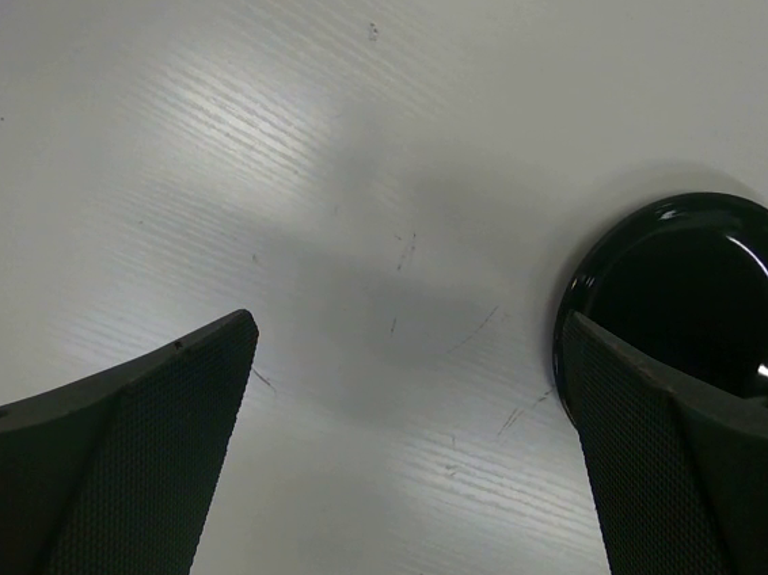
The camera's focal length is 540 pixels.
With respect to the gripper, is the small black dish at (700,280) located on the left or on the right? For the small black dish, it's right.
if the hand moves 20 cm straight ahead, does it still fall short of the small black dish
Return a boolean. False
